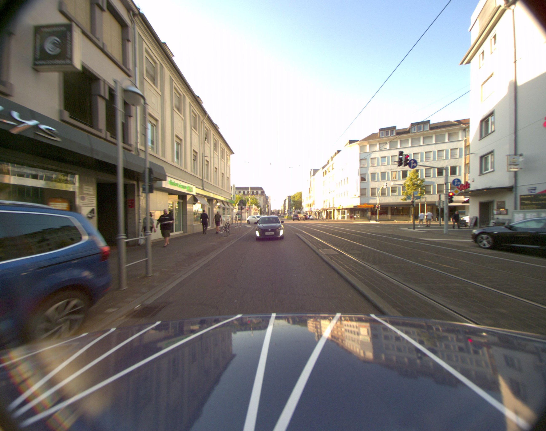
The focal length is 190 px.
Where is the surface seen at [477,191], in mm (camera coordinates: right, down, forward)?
(15267, -1938, 14397)

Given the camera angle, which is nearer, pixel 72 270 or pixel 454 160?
pixel 72 270

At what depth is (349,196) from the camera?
4182cm

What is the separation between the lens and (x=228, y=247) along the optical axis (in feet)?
33.8

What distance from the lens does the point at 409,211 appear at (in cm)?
4063

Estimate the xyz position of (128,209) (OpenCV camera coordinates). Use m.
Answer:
(-6.89, -0.39, 9.06)

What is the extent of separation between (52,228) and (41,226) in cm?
10

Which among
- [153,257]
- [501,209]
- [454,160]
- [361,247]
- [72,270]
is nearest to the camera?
[72,270]

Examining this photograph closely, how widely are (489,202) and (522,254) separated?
37.2ft

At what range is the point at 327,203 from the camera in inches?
2378

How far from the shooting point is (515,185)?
13.0 m

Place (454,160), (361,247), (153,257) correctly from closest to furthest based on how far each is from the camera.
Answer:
(153,257)
(361,247)
(454,160)

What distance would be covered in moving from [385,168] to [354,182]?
6.07 m

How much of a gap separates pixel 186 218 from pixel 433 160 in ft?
139

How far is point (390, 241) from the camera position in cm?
1056

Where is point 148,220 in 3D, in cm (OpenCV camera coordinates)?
(-575, 15, 881)

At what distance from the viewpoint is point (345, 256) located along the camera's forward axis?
23.7ft

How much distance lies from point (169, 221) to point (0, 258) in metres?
7.98

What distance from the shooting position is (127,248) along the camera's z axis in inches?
163

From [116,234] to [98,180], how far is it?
520 cm

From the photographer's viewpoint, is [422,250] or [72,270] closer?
[72,270]

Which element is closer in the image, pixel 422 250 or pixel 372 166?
pixel 422 250

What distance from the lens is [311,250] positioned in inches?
322
